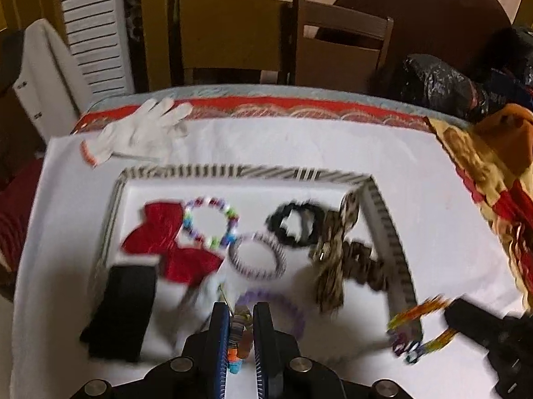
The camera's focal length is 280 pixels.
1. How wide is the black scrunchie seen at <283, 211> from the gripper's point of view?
The true width of the black scrunchie seen at <283, 211> is 6.5 centimetres.
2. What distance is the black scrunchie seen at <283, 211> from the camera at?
The range from the camera to the black scrunchie seen at <283, 211> is 33.8 centimetres.
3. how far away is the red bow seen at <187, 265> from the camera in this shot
The red bow seen at <187, 265> appears at a camera distance of 27.7 centimetres.
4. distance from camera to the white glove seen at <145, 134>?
The estimated depth of the white glove seen at <145, 134> from the camera is 39.4 centimetres.
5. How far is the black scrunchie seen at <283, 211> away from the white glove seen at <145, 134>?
Going straight from the black scrunchie seen at <283, 211> to the white glove seen at <145, 134> covers 24.7 centimetres.
